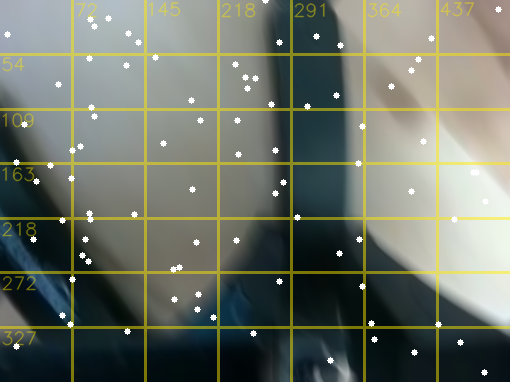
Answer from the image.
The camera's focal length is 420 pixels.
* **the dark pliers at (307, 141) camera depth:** 3.7 inches
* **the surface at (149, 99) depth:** 3.6 inches
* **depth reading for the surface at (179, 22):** 3.6 inches
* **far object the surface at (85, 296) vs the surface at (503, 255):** the surface at (503, 255)
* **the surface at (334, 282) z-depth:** 3.9 inches
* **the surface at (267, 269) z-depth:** 3.2 inches
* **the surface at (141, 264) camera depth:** 3.8 inches
